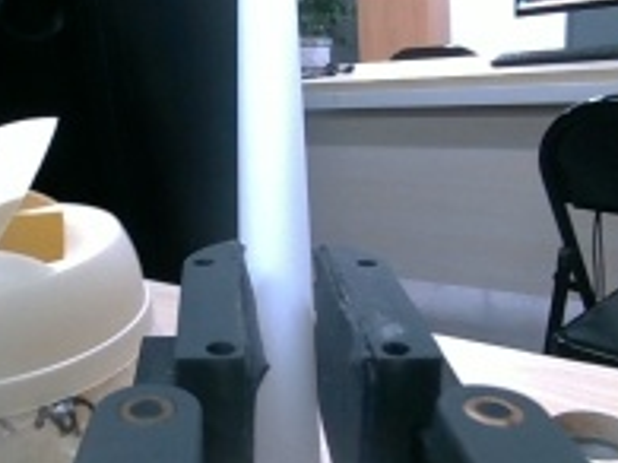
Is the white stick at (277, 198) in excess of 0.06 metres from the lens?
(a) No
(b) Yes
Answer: (b) Yes
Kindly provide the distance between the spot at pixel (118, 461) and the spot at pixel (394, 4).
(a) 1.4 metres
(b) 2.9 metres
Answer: (b) 2.9 metres
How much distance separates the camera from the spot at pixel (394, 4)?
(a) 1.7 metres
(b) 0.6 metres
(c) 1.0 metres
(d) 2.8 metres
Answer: (d) 2.8 metres
